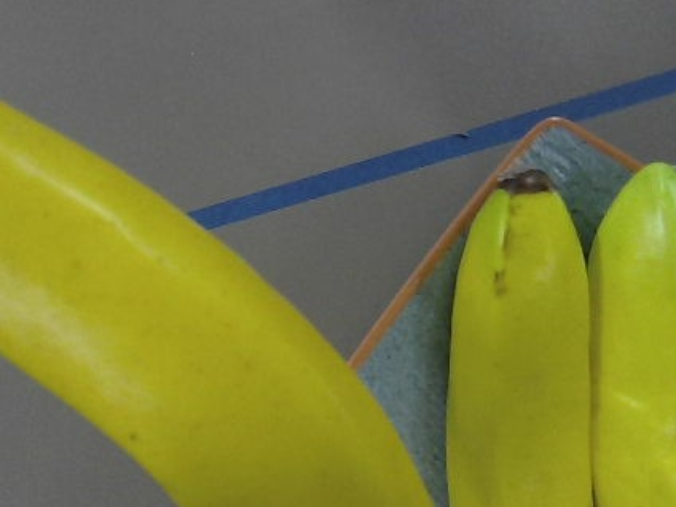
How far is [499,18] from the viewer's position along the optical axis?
325 millimetres

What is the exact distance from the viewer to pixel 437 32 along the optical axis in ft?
1.065

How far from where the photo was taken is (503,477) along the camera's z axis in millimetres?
221

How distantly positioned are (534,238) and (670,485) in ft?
0.262

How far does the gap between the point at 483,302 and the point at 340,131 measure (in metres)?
0.125

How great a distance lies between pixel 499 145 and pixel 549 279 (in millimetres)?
110

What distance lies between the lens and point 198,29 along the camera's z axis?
1.079 ft

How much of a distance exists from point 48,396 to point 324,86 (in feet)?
0.571

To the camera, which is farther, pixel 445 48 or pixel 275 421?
pixel 445 48

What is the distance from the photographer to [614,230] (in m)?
0.230

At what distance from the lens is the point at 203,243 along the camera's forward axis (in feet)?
0.372

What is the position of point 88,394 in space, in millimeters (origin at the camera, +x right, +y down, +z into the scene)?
(-36, 20, 105)

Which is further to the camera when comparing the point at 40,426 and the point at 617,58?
the point at 617,58

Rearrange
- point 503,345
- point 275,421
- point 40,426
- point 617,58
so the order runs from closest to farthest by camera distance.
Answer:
point 275,421
point 503,345
point 40,426
point 617,58

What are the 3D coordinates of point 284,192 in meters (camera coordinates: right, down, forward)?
(-0.023, -0.026, 0.312)

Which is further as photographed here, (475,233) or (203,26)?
(203,26)

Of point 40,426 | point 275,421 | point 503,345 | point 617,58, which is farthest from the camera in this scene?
point 617,58

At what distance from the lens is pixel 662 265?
22.1cm

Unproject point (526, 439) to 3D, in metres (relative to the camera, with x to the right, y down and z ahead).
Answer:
(0.055, 0.054, 0.220)

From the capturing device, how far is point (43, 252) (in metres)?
0.102

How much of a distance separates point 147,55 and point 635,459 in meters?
0.252

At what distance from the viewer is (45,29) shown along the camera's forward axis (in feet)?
1.088

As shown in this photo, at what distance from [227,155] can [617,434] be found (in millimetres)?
187
